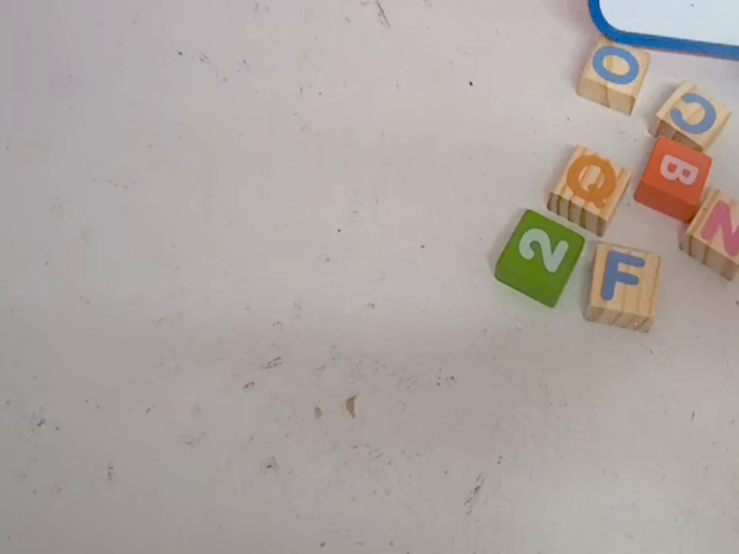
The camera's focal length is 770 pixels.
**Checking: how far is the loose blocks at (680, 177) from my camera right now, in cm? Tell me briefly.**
From where the picture was taken, the loose blocks at (680, 177) is about 34.2 centimetres away.

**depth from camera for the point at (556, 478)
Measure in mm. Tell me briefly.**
From the viewpoint of this photo, the point at (556, 478) is 300 millimetres away.

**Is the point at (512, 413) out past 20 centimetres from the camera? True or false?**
True.

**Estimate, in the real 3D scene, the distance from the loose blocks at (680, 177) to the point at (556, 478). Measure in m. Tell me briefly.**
distance from the loose blocks at (680, 177) to the point at (556, 478) is roughly 0.146 metres

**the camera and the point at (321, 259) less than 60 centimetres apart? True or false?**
True.

